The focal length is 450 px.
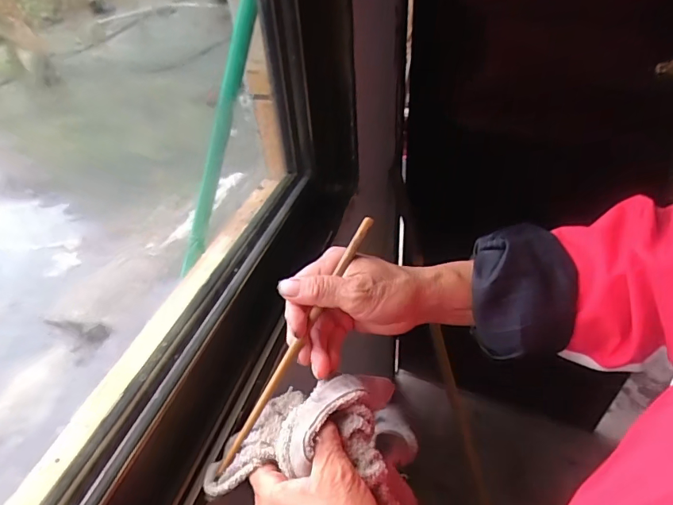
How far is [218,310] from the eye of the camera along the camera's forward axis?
373 mm

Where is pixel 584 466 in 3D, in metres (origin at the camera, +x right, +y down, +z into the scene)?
(0.672, 0.580, 1.210)

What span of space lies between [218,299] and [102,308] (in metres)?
2.020

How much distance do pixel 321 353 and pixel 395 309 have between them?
0.210ft

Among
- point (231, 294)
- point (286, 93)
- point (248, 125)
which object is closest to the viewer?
point (231, 294)

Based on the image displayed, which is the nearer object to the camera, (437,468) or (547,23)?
(547,23)

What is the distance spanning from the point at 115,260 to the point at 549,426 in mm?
2123

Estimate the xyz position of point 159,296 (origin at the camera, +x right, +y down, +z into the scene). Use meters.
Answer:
(-0.869, 0.216, 2.189)

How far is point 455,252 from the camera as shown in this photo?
110.7 cm

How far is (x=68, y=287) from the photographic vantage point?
7.669 feet

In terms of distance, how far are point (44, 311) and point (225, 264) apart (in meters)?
2.204

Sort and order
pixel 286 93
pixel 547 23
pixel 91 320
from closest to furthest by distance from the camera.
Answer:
pixel 286 93 < pixel 547 23 < pixel 91 320

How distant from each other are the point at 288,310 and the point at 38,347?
2.167 metres

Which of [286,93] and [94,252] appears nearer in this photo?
[286,93]

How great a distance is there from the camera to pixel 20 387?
1.871m

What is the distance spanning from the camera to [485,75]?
2.491 feet

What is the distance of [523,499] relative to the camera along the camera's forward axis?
1.211m

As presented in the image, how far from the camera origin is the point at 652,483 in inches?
9.13

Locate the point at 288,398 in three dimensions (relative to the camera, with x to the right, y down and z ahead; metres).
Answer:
(-0.037, 0.111, 0.341)

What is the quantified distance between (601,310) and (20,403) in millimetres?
2188

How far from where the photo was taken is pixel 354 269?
13.00 inches

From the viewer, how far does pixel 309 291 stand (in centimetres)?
32.5

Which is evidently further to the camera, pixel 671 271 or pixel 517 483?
pixel 517 483
